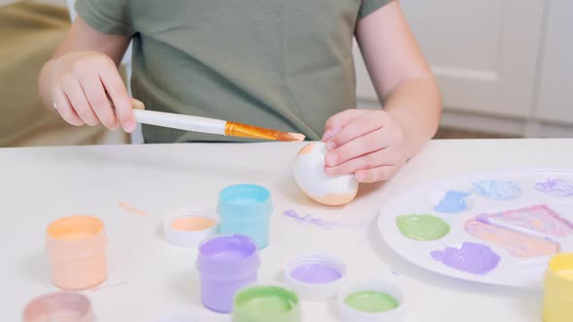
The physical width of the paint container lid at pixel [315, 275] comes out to 0.04 m.
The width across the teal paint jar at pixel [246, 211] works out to 0.04 m.
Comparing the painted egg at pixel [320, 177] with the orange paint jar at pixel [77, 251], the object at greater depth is the painted egg.
